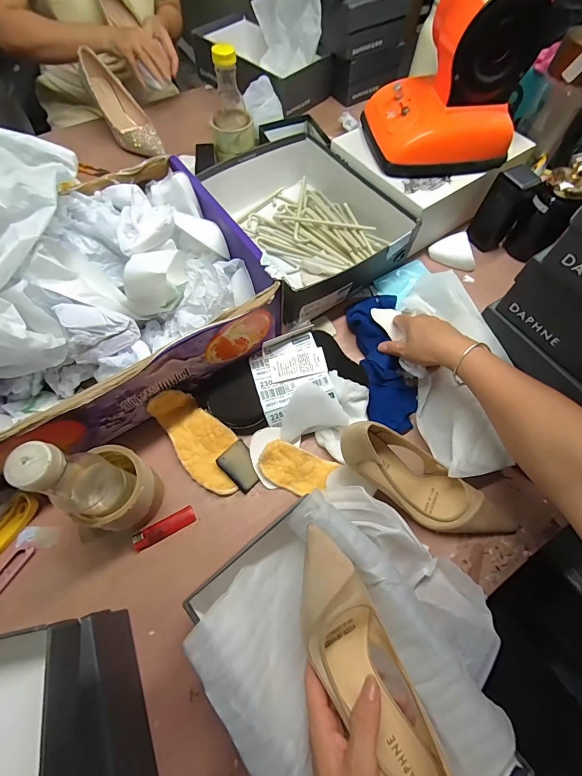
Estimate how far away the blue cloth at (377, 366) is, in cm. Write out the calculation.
Endpoints: (370, 296), (401, 434)
Real size ≈ 21.6 cm
Size in pixels = sqrt((401 - 370)^2 + (434 - 296)^2) = 141 px
Focal length ≈ 360 px
Distance = focal length * real size / size in pixels = 360 * 21.6 / 141 = 55.1 cm
